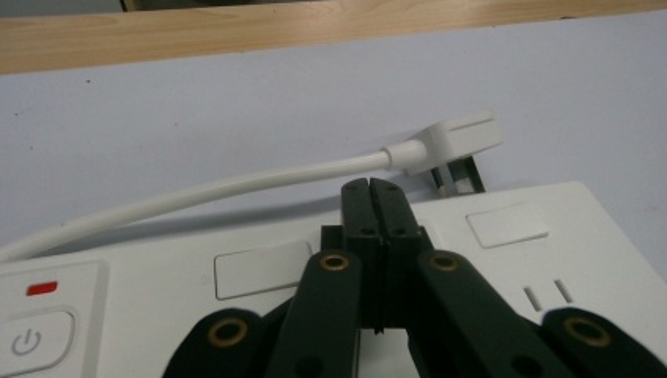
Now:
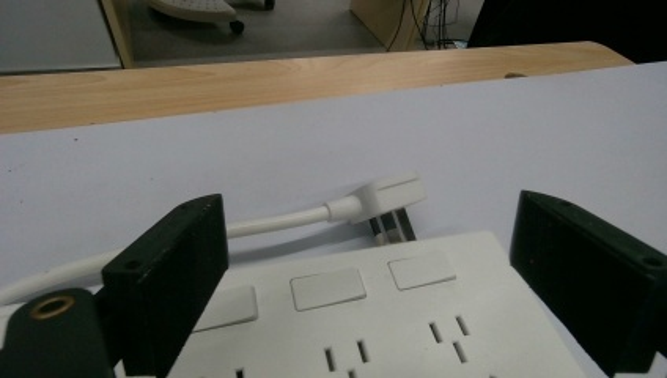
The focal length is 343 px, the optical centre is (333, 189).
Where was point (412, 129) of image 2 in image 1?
[466, 73]
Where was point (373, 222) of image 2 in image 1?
[435, 173]
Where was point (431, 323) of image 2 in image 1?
[526, 287]
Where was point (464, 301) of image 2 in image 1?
[561, 262]
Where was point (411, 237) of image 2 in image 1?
[480, 189]
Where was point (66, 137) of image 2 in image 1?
[78, 79]
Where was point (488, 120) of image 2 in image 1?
[550, 64]
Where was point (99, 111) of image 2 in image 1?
[113, 55]
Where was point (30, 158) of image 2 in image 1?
[39, 101]
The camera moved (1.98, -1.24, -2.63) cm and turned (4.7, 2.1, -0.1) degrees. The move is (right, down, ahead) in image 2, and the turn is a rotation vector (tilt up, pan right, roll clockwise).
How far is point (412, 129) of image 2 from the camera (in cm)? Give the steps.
Match in image 1: (466, 73)
Lens distortion: small
With the camera's turn undone = (466, 73) rotated by (-4.7, -2.1, 0.1) degrees = (449, 105)
Shift in x = 449 − 412 = 37 px
Pixels from centre = 449 − 333 = 116 px
Depth = (focal length × move right − pixels from centre × move ahead) / shift = (343 × 1.98 − 116 × (-2.63)) / 37 = (679.14 − (-305.08)) / 37 = 984.22 / 37 = 26.6 cm
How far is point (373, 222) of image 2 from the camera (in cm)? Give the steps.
Match in image 1: (435, 173)
Lens distortion: small
With the camera's turn undone = (435, 173) rotated by (-4.7, -2.1, 0.1) degrees = (421, 201)
Shift in x = 421 − 373 = 48 px
Pixels from centre = 421 − 333 = 88 px
Depth = (focal length × move right − pixels from centre × move ahead) / shift = (343 × 1.98 − 88 × (-2.63)) / 48 = (679.14 − (-231.44)) / 48 = 910.58 / 48 = 19.0 cm
